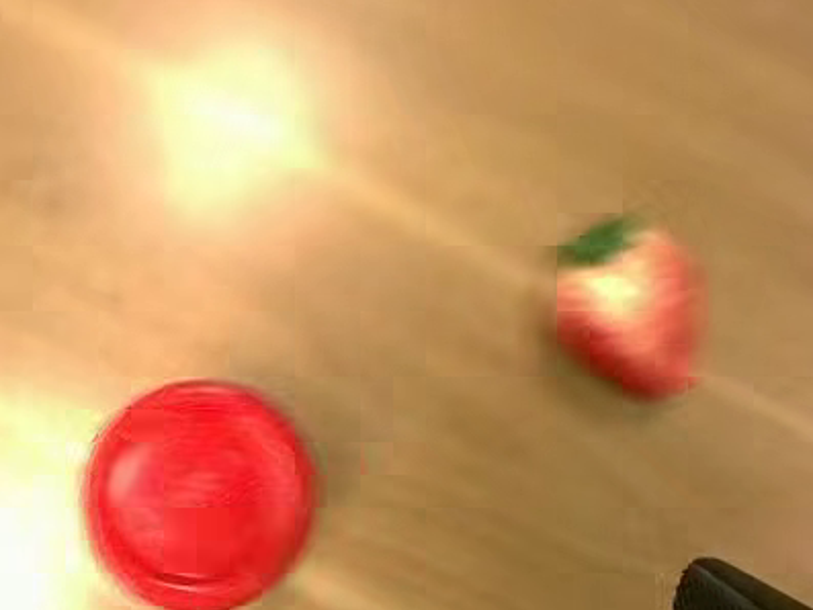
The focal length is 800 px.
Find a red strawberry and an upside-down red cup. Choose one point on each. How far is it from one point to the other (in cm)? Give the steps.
Red strawberry: pixel (627, 310), depth ≈ 32.3 cm
Upside-down red cup: pixel (197, 498), depth ≈ 22.6 cm
Gap across the image ≈ 17.1 cm
Depth gap = 32.3 - 22.6 = 9.7 cm
Distance = sqrt(gap across the image^2 + depth gap^2) = sqrt(17.1^2 + 9.7^2) = 19.7 cm
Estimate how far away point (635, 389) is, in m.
0.34
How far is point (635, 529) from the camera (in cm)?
35.2
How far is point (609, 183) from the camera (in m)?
0.38
